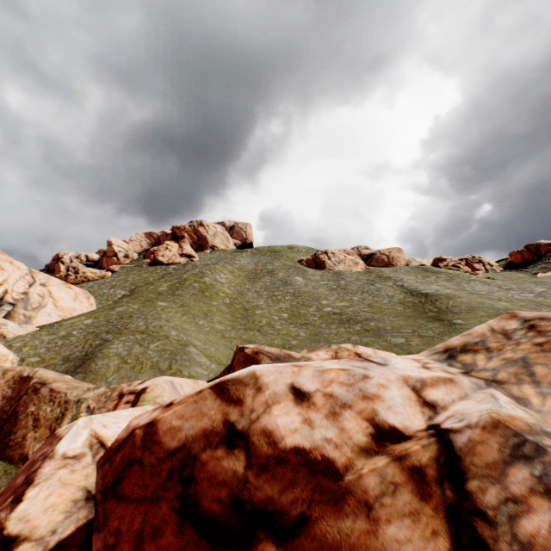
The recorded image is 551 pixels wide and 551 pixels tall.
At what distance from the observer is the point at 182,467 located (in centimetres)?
393

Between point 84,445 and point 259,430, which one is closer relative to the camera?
point 259,430

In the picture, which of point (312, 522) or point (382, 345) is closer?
point (312, 522)

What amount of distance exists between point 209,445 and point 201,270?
44523 mm

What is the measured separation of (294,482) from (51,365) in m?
21.8

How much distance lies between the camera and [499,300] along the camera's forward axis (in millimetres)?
31172

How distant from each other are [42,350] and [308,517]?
24.9 m

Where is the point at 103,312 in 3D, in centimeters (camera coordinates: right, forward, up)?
(-1750, 2808, -373)

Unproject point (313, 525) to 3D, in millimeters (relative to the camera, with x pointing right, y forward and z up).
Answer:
(473, 3398, -3085)

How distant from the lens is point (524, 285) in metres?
40.8

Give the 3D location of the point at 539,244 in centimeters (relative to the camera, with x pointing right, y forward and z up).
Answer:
(5343, 5578, 636)

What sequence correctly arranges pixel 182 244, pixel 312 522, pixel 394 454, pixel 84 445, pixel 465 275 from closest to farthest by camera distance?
pixel 312 522 < pixel 394 454 < pixel 84 445 < pixel 465 275 < pixel 182 244

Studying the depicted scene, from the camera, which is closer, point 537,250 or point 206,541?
point 206,541

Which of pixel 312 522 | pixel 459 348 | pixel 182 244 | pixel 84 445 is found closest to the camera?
pixel 312 522

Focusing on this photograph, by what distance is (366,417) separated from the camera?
4.41m

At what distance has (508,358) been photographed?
5.58 metres

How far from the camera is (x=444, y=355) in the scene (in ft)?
21.8

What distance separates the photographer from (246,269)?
63688 mm

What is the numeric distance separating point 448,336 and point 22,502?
986 inches

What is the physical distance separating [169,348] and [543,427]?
64.6ft

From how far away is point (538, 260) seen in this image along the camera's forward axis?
53812mm

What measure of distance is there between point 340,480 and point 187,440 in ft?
7.34

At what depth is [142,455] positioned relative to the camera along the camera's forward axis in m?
4.07
